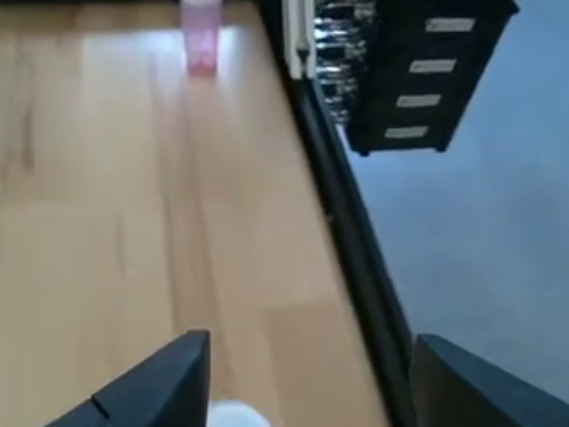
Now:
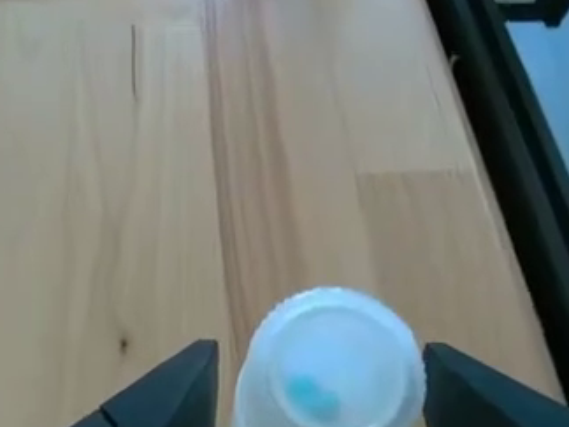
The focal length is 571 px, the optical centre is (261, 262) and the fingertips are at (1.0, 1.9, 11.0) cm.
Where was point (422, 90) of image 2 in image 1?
[309, 246]
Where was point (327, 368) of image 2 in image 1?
out of view
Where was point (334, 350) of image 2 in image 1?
out of view
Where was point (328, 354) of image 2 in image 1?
out of view
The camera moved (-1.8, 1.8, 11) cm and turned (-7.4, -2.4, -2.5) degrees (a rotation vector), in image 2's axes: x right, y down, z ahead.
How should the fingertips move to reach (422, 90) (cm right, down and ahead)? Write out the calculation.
Same point in image 1: (309, 246)
Lens distortion: small
With the camera's turn undone = (309, 246) rotated by (7.4, 2.4, 2.5) degrees = (336, 174)
Shift in x = 336 - 422 = -86 px
Pixels from centre = 336 - 261 = 75 px
Depth = (focal length * move right - pixels from centre * move ahead) / shift = (571 * (-1.8) - 75 * 11) / (-86) = (-1027.8 - 825) / (-86) = -1852.8 / (-86) = 21.5 cm
Right of the camera = (x - centre x) * depth / focal length = (422 - 261) * 21.5 / 571 = 6.1 cm
Down from the camera = (y - centre y) * depth / focal length = (90 - 262) * 21.5 / 571 = -6.5 cm
From the fingertips = (right, down, depth) - fingertips = (6.1, -6.5, 21.5) - (1.0, 1.9, 11.0) = (5.1, -8.4, 10.5) cm
Would the fingertips close on that exact spot? no
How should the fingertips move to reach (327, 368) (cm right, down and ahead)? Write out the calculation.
Same point in image 1: out of view, so can't triangulate
Depth ≈ 9.9 cm
Right of the camera = (x - centre x) * depth / focal length = (327 - 261) * 9.9 / 571 = 1.1 cm
Down from the camera = (y - centre y) * depth / focal length = (368 - 262) * 9.9 / 571 = 1.8 cm
From the fingertips = (right, down, depth) - fingertips = (1.1, 1.8, 9.9) - (1.0, 1.9, 11.0) = (0.1, -0.1, -1.1) cm
Would the fingertips close on that exact spot? yes
